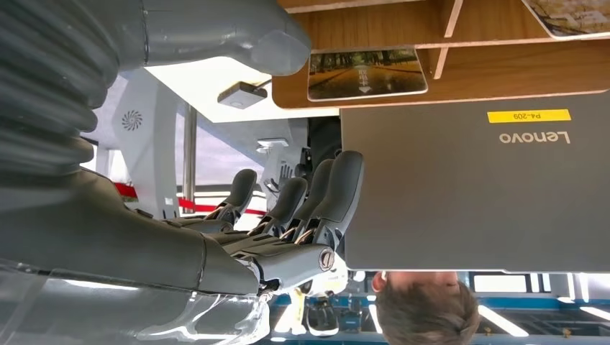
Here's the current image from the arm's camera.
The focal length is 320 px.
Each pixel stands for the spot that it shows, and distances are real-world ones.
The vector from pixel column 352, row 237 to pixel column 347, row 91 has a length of 168 millimeters.
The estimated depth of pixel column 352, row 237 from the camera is 286 millimeters.
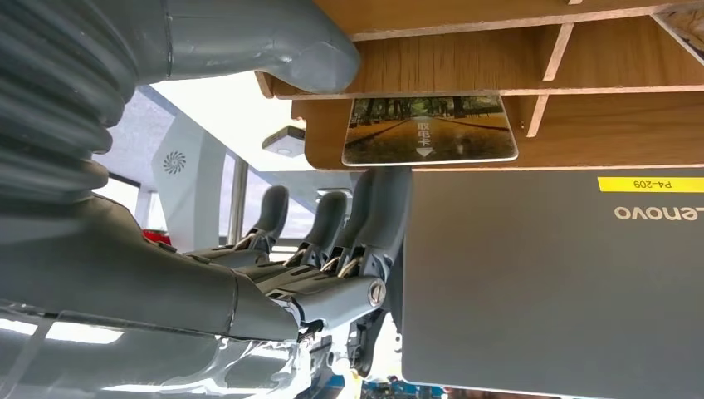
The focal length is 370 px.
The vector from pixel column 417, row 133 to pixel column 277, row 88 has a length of 57 millimeters.
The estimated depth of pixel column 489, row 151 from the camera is 117 millimeters.
